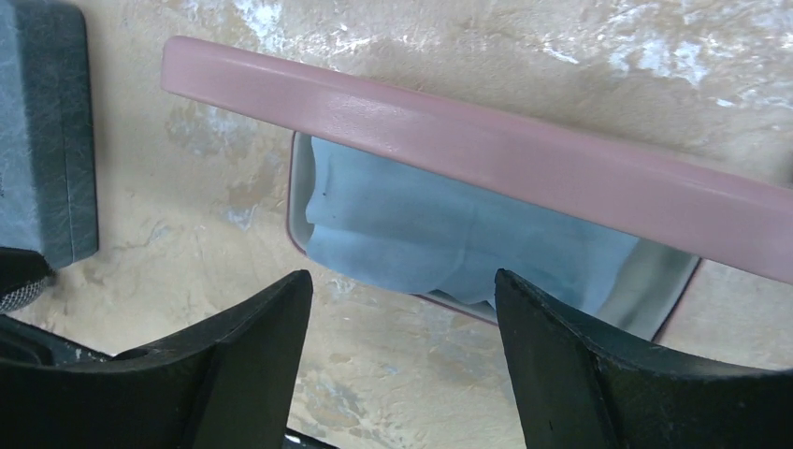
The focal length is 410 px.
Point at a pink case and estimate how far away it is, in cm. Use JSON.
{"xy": [698, 210], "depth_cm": 7.0}
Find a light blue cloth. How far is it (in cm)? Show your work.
Location: (420, 233)
Opposite edges: (309, 200), (609, 293)
Size in the image = sqrt((609 - 309)**2 + (293 - 200)**2) = 314 px
True size ~ 13.0 cm
Distance = focal length * true size / size in the image = 410 * 13.0 / 314 = 17.0 cm
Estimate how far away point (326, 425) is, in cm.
24.7
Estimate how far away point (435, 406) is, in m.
0.21
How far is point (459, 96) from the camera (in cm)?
16.0
